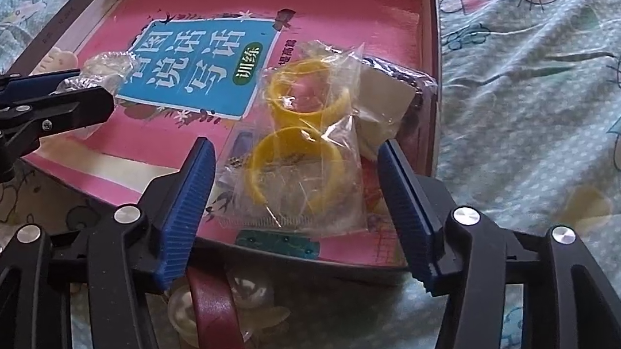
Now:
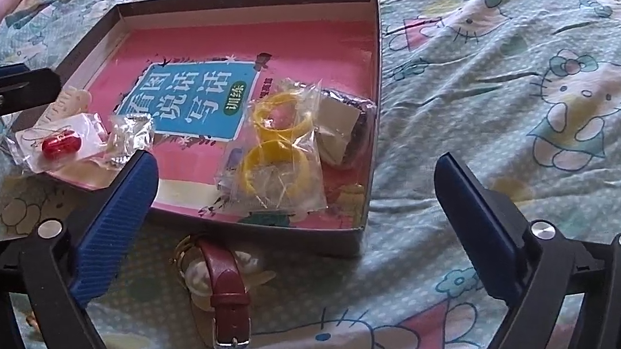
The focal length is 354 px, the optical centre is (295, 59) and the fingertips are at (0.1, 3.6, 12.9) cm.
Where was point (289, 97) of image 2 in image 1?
[319, 66]
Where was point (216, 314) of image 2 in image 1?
out of view
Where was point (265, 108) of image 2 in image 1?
[285, 80]
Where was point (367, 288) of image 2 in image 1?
[408, 329]
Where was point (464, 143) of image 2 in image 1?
[535, 137]
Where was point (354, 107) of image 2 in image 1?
[408, 83]
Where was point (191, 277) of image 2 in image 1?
[175, 308]
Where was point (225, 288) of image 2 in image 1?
[216, 343]
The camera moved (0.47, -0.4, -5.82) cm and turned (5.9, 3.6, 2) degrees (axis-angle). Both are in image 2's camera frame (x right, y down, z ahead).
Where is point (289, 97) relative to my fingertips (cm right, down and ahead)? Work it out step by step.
Match in image 1: (319, 66)
Lens distortion: small
Without the rotation = (319, 66) rotated by (-5.9, -3.6, -2) degrees = (298, 102)
Shift in x = 298 − 289 = 9 px, too small to triangulate
Estimated depth ≈ 21.1 cm
Right of the camera = (x − centre x) × depth / focal length = (289 − 295) × 21.1 / 354 = -0.4 cm
Down from the camera = (y − centre y) × depth / focal length = (97 − 59) × 21.1 / 354 = 2.3 cm
Offset = (right, down, depth) − fingertips = (-0.4, 2.3, 21.1) − (0.1, 3.6, 12.9) = (-0.5, -1.3, 8.2) cm
Between the fingers? no
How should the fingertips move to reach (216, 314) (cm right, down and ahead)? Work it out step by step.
Match in image 1: out of view, so can't triangulate
Estimated depth ≈ 11.9 cm
Right of the camera ≈ -3.4 cm
Down from the camera ≈ 10.9 cm
Offset = (right, down, depth) − fingertips = (-3.4, 10.9, 11.9) − (0.1, 3.6, 12.9) = (-3.5, 7.3, -1.0) cm
Between the fingers? no
